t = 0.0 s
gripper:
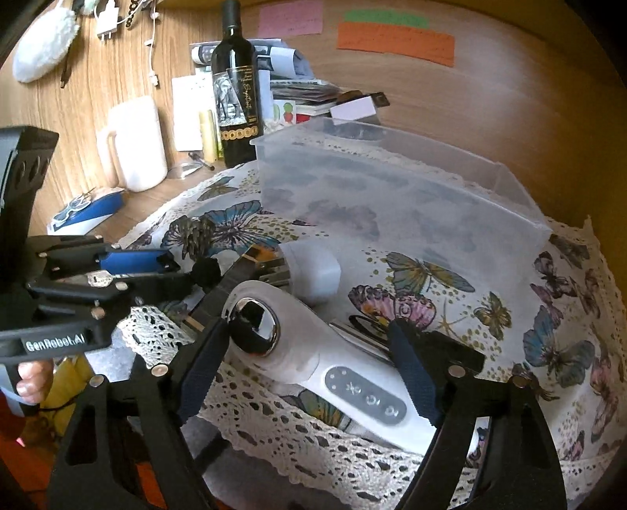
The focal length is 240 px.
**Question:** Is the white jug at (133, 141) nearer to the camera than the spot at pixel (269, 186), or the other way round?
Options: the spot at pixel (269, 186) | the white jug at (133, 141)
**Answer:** the spot at pixel (269, 186)

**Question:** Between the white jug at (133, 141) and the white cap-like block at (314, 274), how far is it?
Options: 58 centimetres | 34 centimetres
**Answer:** 34 centimetres

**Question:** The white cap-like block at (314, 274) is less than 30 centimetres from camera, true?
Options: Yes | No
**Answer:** Yes

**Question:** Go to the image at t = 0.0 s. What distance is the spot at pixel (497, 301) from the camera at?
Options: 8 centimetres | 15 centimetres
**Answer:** 15 centimetres

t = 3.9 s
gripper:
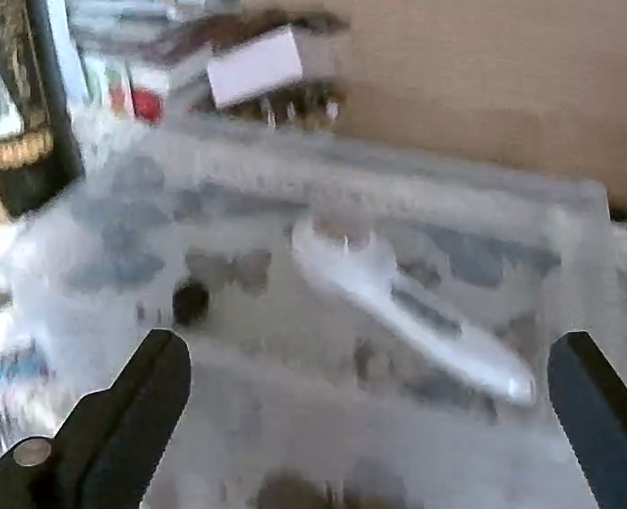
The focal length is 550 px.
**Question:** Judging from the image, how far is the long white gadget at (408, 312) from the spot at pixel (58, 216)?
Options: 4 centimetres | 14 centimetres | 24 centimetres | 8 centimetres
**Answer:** 24 centimetres

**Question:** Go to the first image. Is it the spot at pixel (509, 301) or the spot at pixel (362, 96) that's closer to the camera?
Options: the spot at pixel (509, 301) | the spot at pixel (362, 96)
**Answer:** the spot at pixel (509, 301)

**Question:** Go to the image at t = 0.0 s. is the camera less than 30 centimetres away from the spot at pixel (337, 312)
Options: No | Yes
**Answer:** Yes

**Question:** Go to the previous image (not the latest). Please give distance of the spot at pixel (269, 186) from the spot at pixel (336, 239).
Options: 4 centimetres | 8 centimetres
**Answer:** 8 centimetres

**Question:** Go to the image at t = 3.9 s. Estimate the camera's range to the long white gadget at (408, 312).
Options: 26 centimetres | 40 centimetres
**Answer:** 26 centimetres

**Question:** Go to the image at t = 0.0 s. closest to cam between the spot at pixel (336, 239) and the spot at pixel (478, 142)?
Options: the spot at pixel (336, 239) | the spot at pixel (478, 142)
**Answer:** the spot at pixel (336, 239)

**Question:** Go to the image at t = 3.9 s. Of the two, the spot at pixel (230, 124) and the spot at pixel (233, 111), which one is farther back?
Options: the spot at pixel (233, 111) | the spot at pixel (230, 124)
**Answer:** the spot at pixel (233, 111)

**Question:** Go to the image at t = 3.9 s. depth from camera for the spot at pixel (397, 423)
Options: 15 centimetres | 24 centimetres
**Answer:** 24 centimetres

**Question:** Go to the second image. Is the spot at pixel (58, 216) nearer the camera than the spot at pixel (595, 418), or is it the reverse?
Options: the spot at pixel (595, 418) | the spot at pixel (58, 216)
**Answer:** the spot at pixel (595, 418)

